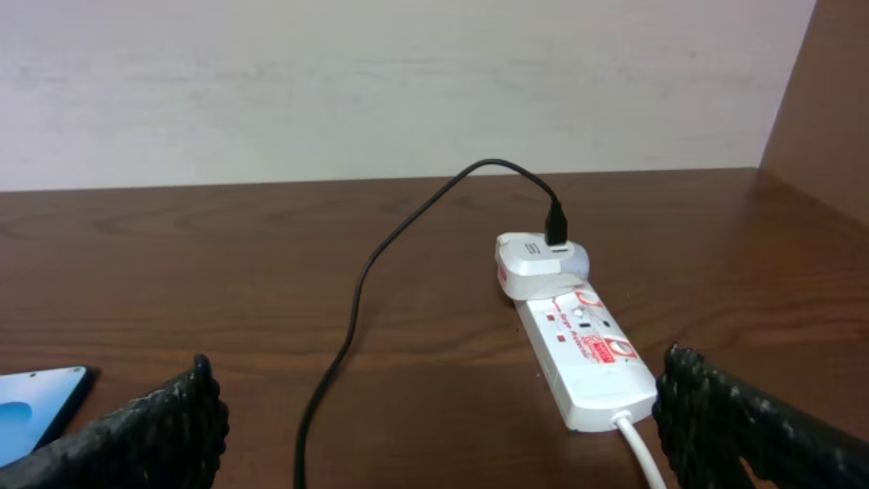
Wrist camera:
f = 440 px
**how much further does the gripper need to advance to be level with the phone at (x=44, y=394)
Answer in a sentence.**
The phone at (x=44, y=394) lies ahead of the gripper tips, along the gripper axis, by 14.6 cm.

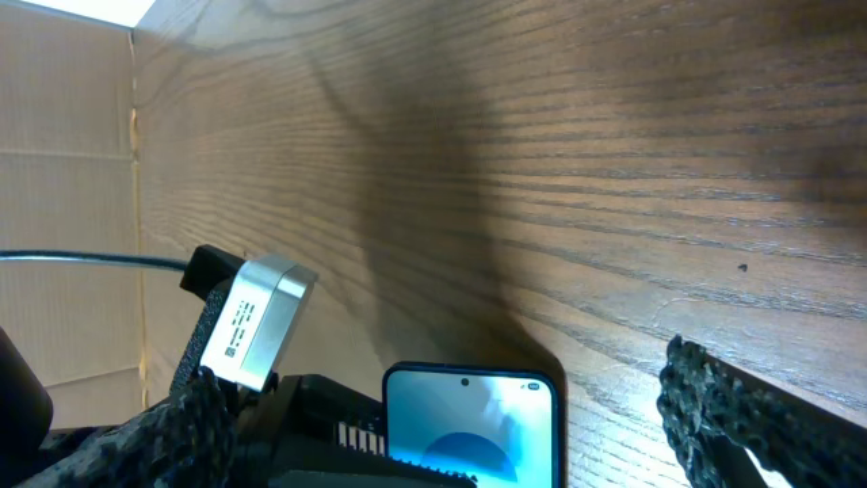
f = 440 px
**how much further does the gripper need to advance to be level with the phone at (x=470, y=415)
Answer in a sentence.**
The phone at (x=470, y=415) lies ahead of the gripper tips, along the gripper axis, by 6.5 cm.

